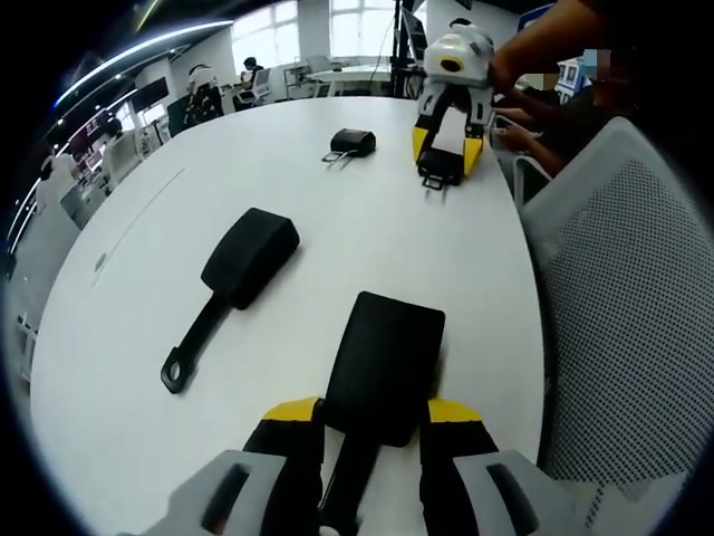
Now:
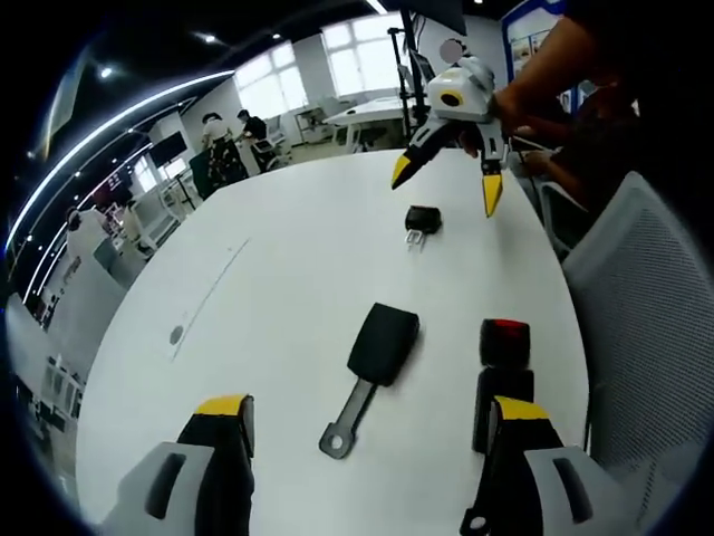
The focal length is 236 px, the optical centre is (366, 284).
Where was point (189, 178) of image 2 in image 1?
[165, 124]
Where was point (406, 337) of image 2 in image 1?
[273, 248]
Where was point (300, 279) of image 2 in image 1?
[207, 197]
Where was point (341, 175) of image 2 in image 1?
[294, 112]
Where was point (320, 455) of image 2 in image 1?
[166, 386]
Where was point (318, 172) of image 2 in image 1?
[274, 110]
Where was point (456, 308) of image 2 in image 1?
[358, 229]
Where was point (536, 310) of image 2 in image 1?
[473, 249]
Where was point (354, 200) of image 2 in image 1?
[293, 130]
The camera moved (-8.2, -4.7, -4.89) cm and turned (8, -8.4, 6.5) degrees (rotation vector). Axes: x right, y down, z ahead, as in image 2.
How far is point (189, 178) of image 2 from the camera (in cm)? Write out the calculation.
Match in image 1: (165, 124)
Lens distortion: too large to triangulate
Depth ≈ 269.4 cm
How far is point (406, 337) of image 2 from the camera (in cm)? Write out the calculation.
Match in image 1: (273, 248)
Lens distortion: too large to triangulate
Depth ≈ 21.7 cm
